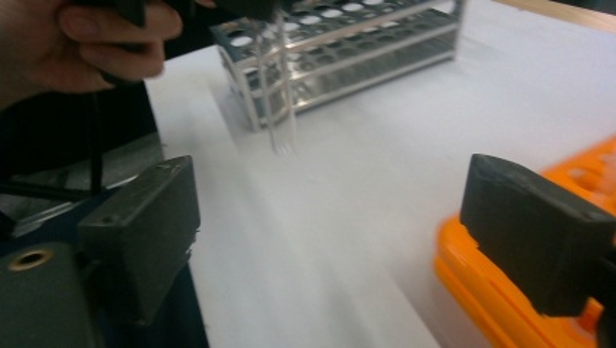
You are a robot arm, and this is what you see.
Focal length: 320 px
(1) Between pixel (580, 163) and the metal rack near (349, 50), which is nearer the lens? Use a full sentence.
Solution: Of the two, the metal rack near (349, 50) and pixel (580, 163), the one nearest the camera is pixel (580, 163).
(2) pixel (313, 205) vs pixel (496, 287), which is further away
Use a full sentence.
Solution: Of pixel (313, 205) and pixel (496, 287), the one sitting further away is pixel (313, 205).
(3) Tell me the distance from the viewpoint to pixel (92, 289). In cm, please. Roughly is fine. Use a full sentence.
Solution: Pixel (92, 289) is at a depth of 6 centimetres.
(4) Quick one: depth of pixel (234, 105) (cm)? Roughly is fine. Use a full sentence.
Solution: Pixel (234, 105) appears at a camera distance of 35 centimetres.
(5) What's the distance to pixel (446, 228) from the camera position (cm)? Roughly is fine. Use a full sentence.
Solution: From the viewpoint of this photo, pixel (446, 228) is 15 centimetres away.
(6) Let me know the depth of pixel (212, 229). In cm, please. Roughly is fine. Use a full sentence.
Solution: The distance between the lens and pixel (212, 229) is 23 centimetres.
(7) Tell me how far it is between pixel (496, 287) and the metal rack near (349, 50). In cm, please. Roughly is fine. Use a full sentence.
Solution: Pixel (496, 287) and the metal rack near (349, 50) sit about 25 centimetres from each other.
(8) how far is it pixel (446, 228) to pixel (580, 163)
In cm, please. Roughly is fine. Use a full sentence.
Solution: The estimated distance from pixel (580, 163) to pixel (446, 228) is 9 centimetres.
